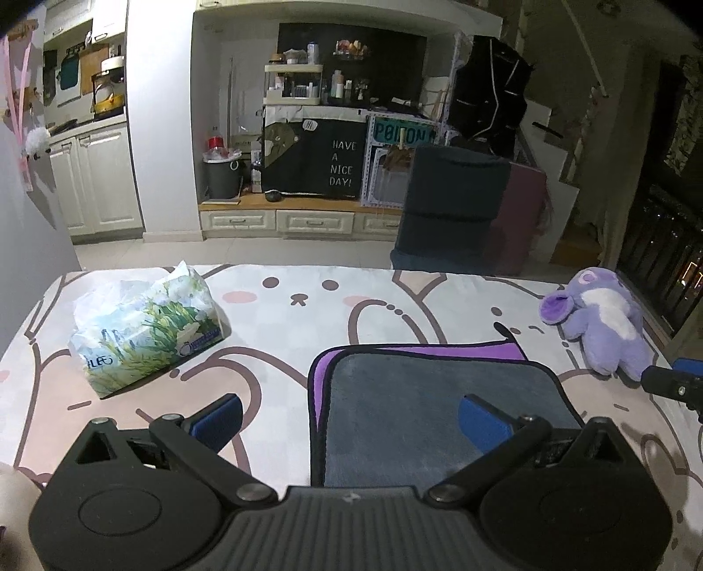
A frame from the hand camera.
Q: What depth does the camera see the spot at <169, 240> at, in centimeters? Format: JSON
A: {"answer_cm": 191}
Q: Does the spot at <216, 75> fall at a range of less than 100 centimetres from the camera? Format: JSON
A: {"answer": false}
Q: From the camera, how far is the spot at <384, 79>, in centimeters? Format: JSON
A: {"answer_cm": 170}
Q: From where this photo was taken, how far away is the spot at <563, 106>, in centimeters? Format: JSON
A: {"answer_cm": 143}
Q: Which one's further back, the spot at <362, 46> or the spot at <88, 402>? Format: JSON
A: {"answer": "spot at <362, 46>"}
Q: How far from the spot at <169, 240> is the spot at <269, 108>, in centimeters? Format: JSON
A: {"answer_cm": 107}
